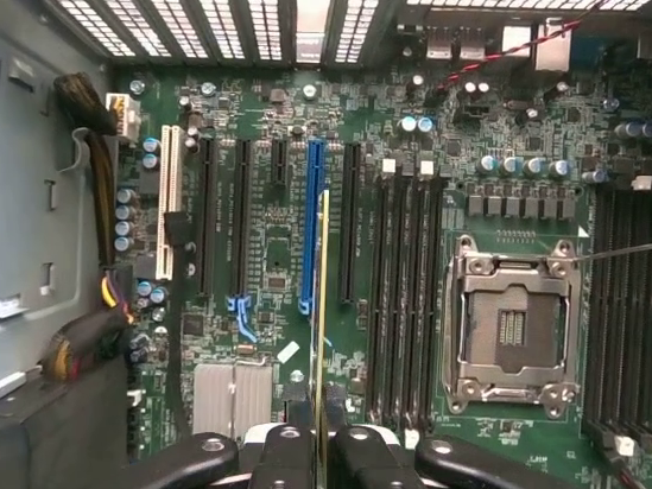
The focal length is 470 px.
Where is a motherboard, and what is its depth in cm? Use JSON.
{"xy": [396, 226], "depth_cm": 26.4}
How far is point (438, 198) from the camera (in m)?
0.263
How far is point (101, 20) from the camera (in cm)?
21.5
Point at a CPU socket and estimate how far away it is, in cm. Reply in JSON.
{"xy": [512, 304], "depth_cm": 26.4}
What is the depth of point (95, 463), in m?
0.214
